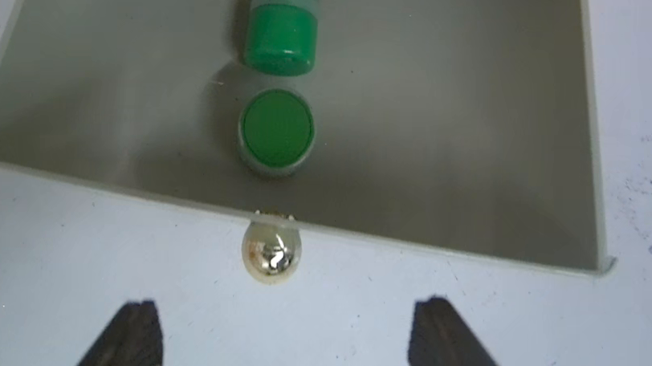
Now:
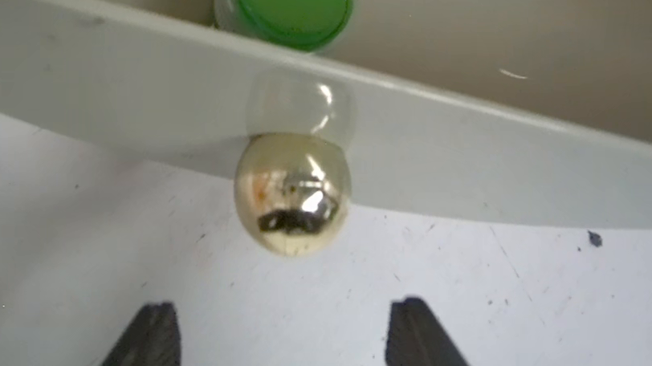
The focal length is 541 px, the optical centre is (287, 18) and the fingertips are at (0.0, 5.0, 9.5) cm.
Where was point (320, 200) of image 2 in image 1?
[282, 256]
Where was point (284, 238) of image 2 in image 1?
[266, 274]
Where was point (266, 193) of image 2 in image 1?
[255, 252]
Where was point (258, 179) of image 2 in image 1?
[250, 245]
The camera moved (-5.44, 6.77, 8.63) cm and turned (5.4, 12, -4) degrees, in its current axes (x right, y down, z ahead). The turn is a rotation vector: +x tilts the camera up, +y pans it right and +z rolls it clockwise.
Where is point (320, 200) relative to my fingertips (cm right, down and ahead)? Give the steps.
In image 1: (282, 256)
Lens distortion: small
With the camera's turn undone = (282, 256) rotated by (-5.4, -12, 4) degrees = (144, 323)
Shift in x = 144 − 320 = -176 px
Pixels from centre = 144 − 287 = -143 px
Depth = (focal length × move right − pixels from centre × move ahead) / shift = (541 × (-5.44) − (-143) × 8.63) / (-176) = (-2943.04 − (-1234.09)) / (-176) = -1708.95 / (-176) = 9.7 cm
Right of the camera ≈ 0.6 cm
Down from the camera ≈ 3.1 cm
Offset = (right, down, depth) − fingertips = (0.6, 3.1, 9.7) − (0.0, 5.0, 9.5) = (0.6, -1.9, 0.2) cm
Between the fingers? maybe
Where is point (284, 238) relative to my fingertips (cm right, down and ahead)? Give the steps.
In image 1: (266, 274)
Lens distortion: small
With the camera's turn undone = (266, 274) rotated by (-5.4, -12, 4) degrees = (124, 344)
Shift in x = 124 − 284 = -160 px
Pixels from centre = 124 − 287 = -163 px
Depth = (focal length × move right − pixels from centre × move ahead) / shift = (541 × (-5.44) − (-163) × 8.63) / (-160) = (-2943.04 − (-1406.69)) / (-160) = -1536.35 / (-160) = 9.6 cm
Right of the camera ≈ 0.0 cm
Down from the camera ≈ 3.6 cm
Offset = (right, down, depth) − fingertips = (0.0, 3.6, 9.6) − (0.0, 5.0, 9.5) = (0.0, -1.4, 0.1) cm
Between the fingers? maybe
